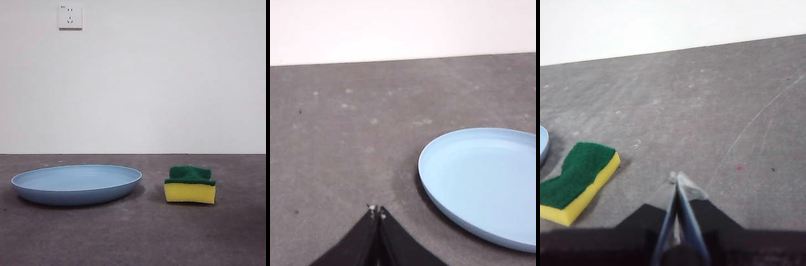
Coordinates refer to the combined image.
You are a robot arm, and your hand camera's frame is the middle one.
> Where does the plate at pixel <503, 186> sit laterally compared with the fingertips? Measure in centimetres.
14.3 centimetres to the right
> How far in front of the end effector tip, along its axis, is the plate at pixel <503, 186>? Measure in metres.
approx. 0.190 metres
